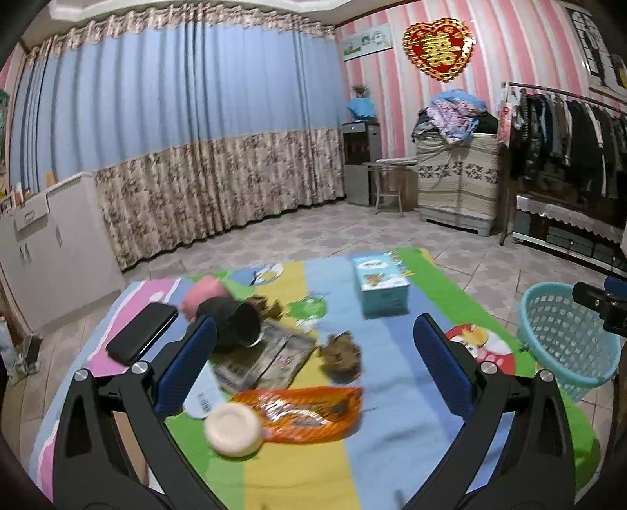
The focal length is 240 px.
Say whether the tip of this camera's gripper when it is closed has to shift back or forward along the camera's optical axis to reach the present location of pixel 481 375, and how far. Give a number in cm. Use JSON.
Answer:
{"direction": "back", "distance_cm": 7.3}

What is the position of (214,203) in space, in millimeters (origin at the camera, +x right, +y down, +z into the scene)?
(-964, -455, 2205)

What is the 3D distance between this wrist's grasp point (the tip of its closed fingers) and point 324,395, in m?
0.138

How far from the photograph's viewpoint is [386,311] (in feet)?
1.143

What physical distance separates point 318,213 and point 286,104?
132.0 cm

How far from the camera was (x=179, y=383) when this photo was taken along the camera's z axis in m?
0.069

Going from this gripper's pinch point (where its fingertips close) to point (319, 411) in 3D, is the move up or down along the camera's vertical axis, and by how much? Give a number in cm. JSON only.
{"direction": "down", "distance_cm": 12.7}

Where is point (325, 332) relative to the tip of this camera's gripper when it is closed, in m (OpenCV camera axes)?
(0.018, 0.081, 0.194)

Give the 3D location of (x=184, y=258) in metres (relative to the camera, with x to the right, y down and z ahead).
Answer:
(-1.117, 0.078, 1.894)

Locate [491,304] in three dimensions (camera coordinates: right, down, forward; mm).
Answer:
(906, 276, 960)

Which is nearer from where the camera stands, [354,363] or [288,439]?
[288,439]

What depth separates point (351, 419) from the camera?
18.6 cm

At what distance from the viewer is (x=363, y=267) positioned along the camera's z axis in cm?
39.7

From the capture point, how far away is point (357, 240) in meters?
1.879

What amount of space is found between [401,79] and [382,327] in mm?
2877

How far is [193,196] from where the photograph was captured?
2041mm

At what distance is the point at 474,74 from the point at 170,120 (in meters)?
2.929

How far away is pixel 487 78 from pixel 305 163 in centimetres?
228.6

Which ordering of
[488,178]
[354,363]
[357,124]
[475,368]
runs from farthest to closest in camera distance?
[357,124]
[488,178]
[354,363]
[475,368]

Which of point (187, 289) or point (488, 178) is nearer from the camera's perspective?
point (187, 289)

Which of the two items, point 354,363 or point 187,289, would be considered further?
point 187,289

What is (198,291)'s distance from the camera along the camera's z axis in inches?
12.98

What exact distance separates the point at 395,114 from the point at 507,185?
4.962 feet

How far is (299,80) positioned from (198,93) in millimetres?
1203

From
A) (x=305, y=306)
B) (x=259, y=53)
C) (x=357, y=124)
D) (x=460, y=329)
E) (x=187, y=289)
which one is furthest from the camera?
(x=357, y=124)

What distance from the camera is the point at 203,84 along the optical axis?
1753 millimetres

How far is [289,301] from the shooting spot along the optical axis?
40.1 cm
